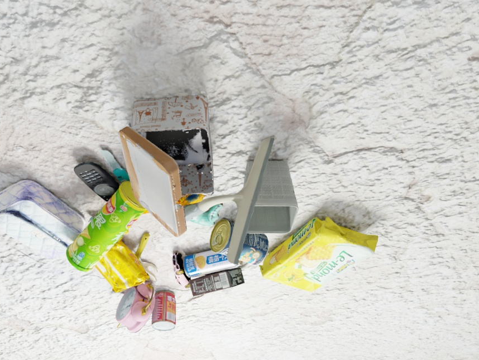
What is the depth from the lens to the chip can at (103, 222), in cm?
103.0
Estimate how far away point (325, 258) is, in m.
1.13
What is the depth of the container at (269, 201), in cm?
95.6
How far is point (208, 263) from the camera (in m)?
1.19
